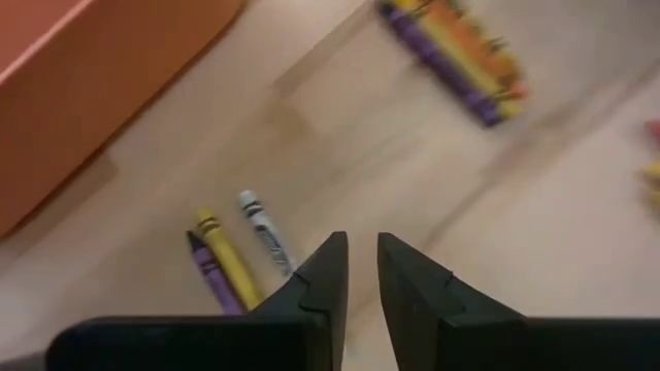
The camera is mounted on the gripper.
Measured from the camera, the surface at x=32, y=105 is 128 mm away.
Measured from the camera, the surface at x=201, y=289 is 175 mm away.
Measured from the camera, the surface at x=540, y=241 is 161 mm away.
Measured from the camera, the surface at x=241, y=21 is 190 mm away.
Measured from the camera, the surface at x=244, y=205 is 174 mm away.
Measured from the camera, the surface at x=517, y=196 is 165 mm away.
